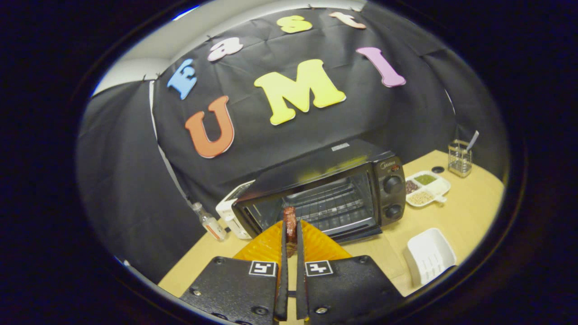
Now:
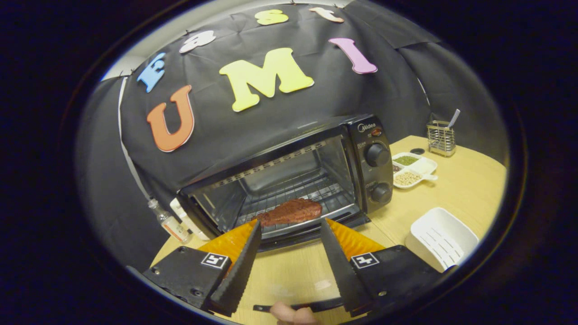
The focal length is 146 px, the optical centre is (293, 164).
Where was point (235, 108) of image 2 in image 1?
[272, 122]
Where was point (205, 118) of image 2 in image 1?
[244, 129]
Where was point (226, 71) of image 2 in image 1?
[261, 84]
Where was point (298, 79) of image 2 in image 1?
[330, 93]
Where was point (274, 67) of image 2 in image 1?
[307, 81]
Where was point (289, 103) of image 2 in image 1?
[323, 117]
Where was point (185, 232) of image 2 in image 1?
[223, 230]
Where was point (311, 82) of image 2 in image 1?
[343, 97]
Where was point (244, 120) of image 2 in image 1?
[282, 132]
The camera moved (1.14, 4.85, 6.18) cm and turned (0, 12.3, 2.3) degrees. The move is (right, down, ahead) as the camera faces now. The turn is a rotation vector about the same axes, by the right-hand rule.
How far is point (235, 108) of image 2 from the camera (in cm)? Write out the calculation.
In image 1: (272, 122)
Lens distortion: too large to triangulate
Depth by eye ≈ 50.9 cm
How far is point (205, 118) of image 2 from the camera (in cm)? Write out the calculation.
In image 1: (244, 129)
Lens distortion: too large to triangulate
Depth by eye ≈ 49.9 cm
